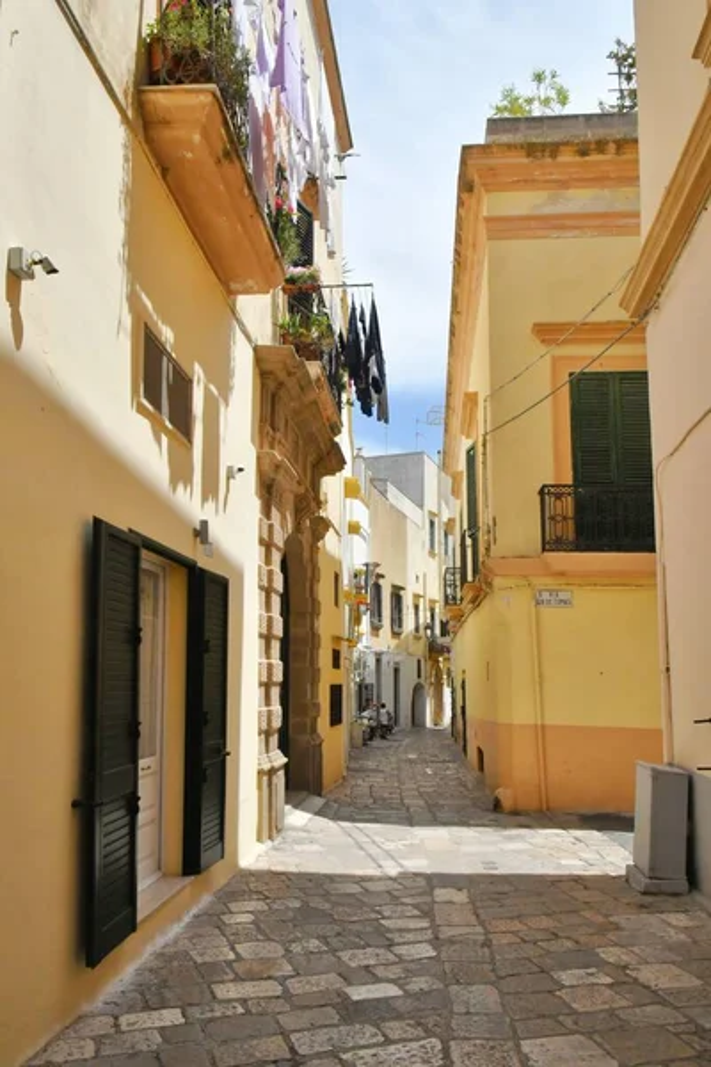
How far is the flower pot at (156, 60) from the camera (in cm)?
573.0
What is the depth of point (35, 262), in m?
3.880
